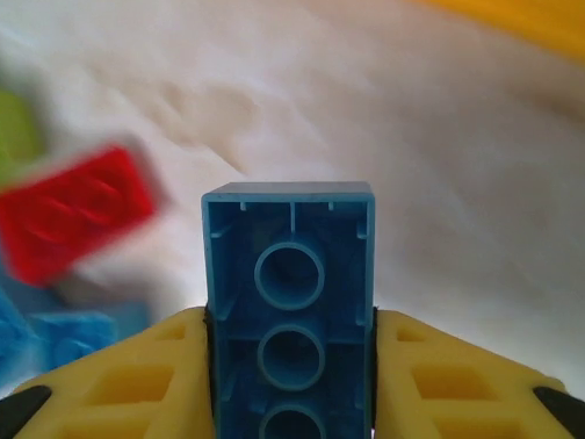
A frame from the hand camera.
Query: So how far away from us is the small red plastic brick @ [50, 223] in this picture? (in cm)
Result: 15.7 centimetres.
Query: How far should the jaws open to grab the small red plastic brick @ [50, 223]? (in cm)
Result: 3.0 centimetres.
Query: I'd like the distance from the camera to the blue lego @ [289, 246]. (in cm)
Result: 8.2 centimetres.
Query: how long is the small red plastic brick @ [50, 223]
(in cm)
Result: 5.1 centimetres.
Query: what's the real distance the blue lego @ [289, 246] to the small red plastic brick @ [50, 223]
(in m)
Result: 0.112 metres.
